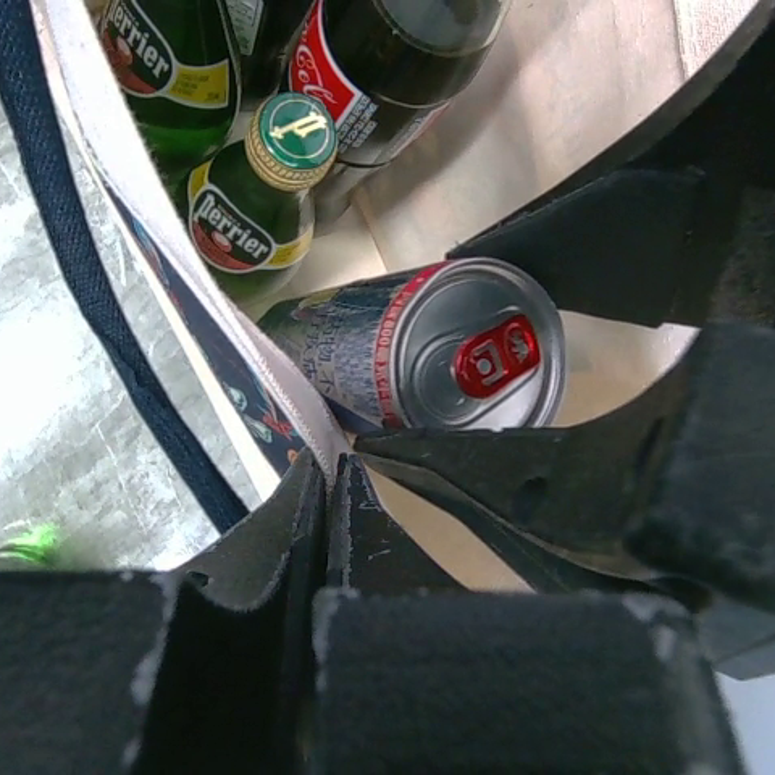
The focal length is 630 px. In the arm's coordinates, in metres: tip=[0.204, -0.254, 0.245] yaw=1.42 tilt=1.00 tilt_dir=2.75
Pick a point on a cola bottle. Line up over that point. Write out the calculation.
Cola bottle: pixel (386, 63)
Spot straight below the gripper: (336, 466)
Gap right in the image ~ 0.029 m
Gap up in the image ~ 0.130 m
Image right, in the arm's axes = (cos(yaw), sin(yaw)) = (cos(1.42), sin(1.42)) = (0.150, 0.989)
Image up, in the arm's axes = (-sin(yaw), cos(yaw)) = (-0.989, 0.150)
Move = gap right * image right + gap up * image up = 0.029 * (0.150, 0.989) + 0.130 * (-0.989, 0.150) = (-0.124, 0.048) m
Goal = tip + move = (0.204, -0.254) + (-0.124, 0.048) = (0.080, -0.206) m
Length of the move = sqrt((-0.124)**2 + 0.048**2) = 0.133 m
Lined up before the move (within 0.02 m)? 0.133 >= 0.02, so no
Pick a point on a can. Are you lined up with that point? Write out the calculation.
Can: pixel (451, 346)
Spot straight below the gripper: (336, 466)
Gap right in the image ~ 0.024 m
Gap up in the image ~ 0.029 m
Image right, in the arm's axes = (cos(yaw), sin(yaw)) = (cos(1.42), sin(1.42)) = (0.150, 0.989)
Image up, in the arm's axes = (-sin(yaw), cos(yaw)) = (-0.989, 0.150)
Move = gap right * image right + gap up * image up = 0.024 * (0.150, 0.989) + 0.029 * (-0.989, 0.150) = (-0.025, 0.028) m
Goal = tip + move = (0.204, -0.254) + (-0.025, 0.028) = (0.179, -0.226) m
Length of the move = sqrt((-0.025)**2 + 0.028**2) = 0.038 m
Lined up (within 0.02 m)? 0.038 >= 0.02, so no
